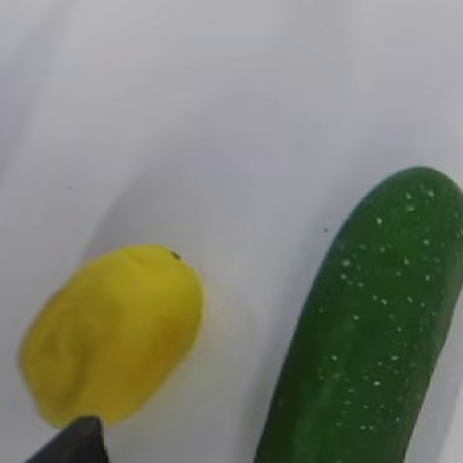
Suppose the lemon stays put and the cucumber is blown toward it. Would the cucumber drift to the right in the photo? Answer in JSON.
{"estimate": "no"}

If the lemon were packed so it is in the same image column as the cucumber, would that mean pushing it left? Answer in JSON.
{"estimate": "no"}

